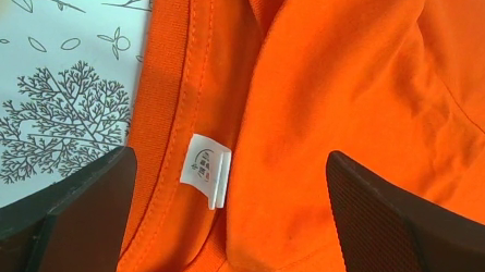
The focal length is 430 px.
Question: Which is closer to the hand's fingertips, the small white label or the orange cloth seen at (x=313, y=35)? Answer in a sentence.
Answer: The answer is the small white label.

